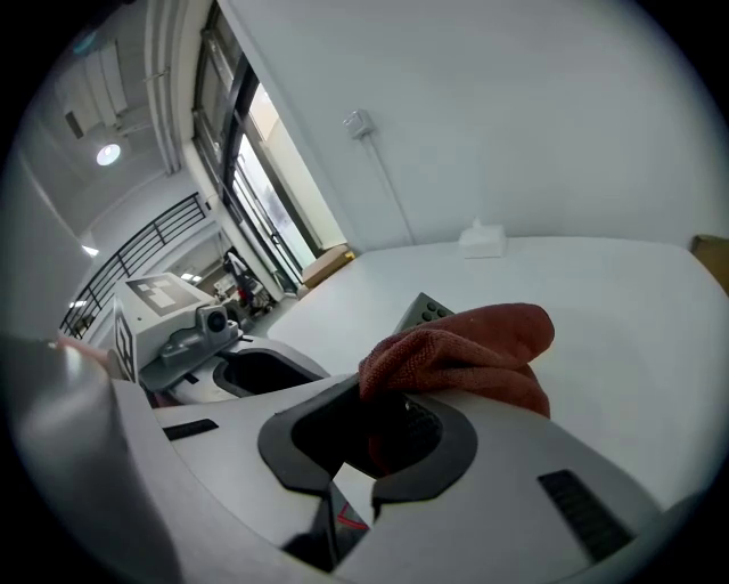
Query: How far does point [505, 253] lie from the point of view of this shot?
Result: 33.8 centimetres
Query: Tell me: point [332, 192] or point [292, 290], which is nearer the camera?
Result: point [332, 192]
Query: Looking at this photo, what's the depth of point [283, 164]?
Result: 130.6 centimetres
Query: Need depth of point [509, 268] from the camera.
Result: 29.8 centimetres
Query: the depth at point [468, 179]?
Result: 41.5 centimetres
